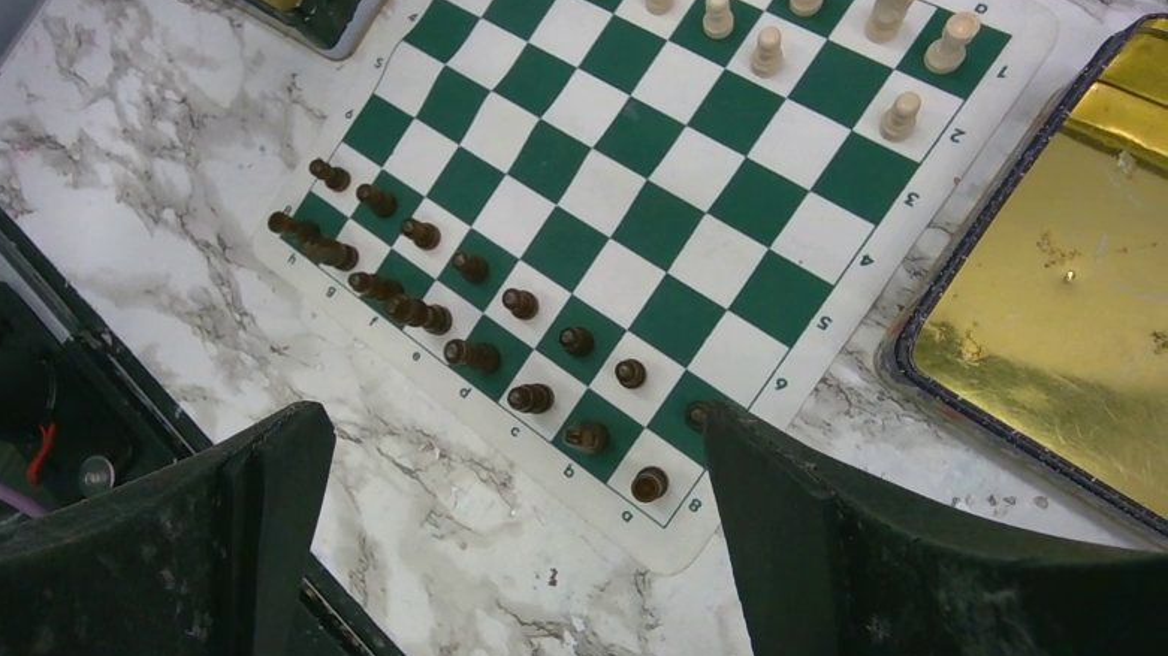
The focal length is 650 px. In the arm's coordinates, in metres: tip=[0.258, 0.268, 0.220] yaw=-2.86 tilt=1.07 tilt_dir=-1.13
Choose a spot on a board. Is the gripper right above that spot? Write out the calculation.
Board: at (681, 193)
Spot straight below the gripper: (636, 434)
Offset right in the image ≈ 0.029 m
Offset up in the image ≈ 0.127 m
Image right, in the arm's axes = (cos(yaw), sin(yaw)) = (cos(-2.86), sin(-2.86)) = (-0.961, -0.278)
Image up, in the arm's axes = (-sin(yaw), cos(yaw)) = (0.278, -0.961)
Move = offset right × image right + offset up × image up = 0.029 × (-0.961, -0.278) + 0.127 × (0.278, -0.961) = (0.007, -0.130) m
Goal = tip + move = (0.258, 0.268) + (0.007, -0.130) = (0.265, 0.138) m
Distance to move = √(0.007² + (-0.130)²) = 0.130 m
Lined up (within 0.02 m)? 0.130 ≥ 0.02, so no
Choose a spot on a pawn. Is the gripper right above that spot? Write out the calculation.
Pawn: at (896, 123)
Spot straight below the gripper: (636, 434)
Offset right in the image ≈ 0.134 m
Offset up in the image ≈ 0.146 m
Image right, in the arm's axes = (cos(yaw), sin(yaw)) = (cos(-2.86), sin(-2.86)) = (-0.961, -0.278)
Image up, in the arm's axes = (-sin(yaw), cos(yaw)) = (0.278, -0.961)
Move = offset right × image right + offset up × image up = 0.134 × (-0.961, -0.278) + 0.146 × (0.278, -0.961) = (-0.088, -0.178) m
Goal = tip + move = (0.258, 0.268) + (-0.088, -0.178) = (0.170, 0.090) m
Distance to move = √((-0.088)² + (-0.178)²) = 0.199 m
Lined up (within 0.02 m)? 0.199 ≥ 0.02, so no
